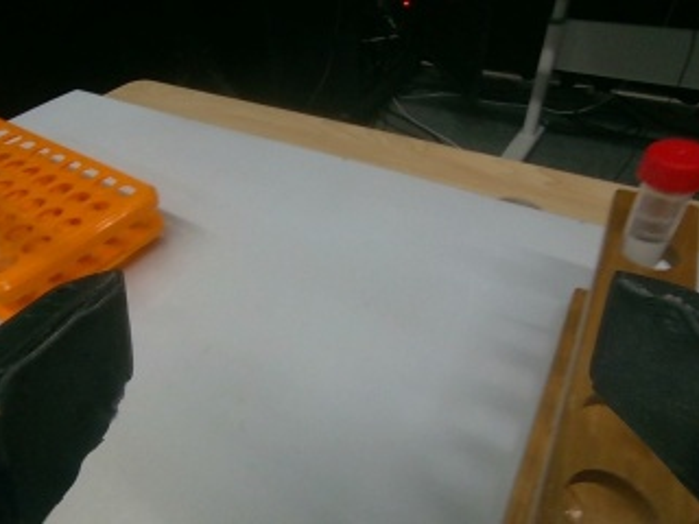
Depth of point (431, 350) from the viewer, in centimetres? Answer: Roughly 27.7 centimetres
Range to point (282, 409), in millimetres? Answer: Roughly 249 millimetres
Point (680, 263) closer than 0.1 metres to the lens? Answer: No
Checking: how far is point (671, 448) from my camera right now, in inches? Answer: Roughly 2.9 inches
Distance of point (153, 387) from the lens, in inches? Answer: Roughly 10.2 inches
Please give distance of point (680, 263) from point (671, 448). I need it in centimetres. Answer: Roughly 15.7 centimetres
